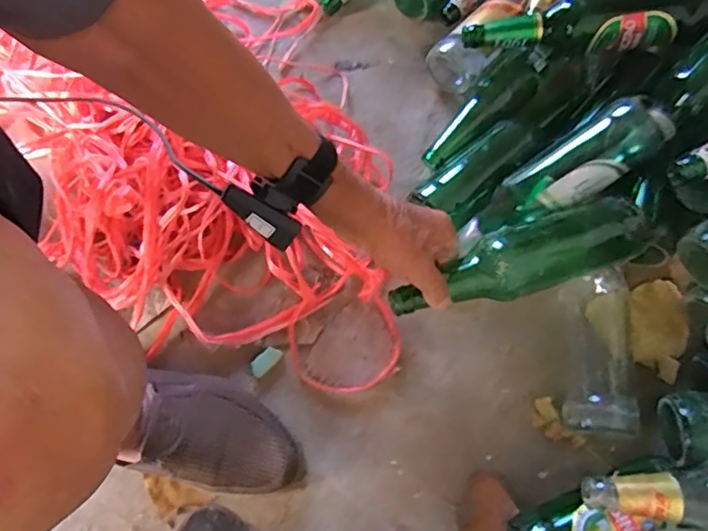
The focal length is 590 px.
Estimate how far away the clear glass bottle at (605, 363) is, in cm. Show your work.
Opposite edges: (592, 274), (607, 437)
True size ≈ 17.3 cm
Size in the image = √((607 − 592)² + (437 − 274)²) = 164 px
Distance from the camera = focal length × true size ÷ size in the image = 590 × 17.3 ÷ 164 = 62.2 cm
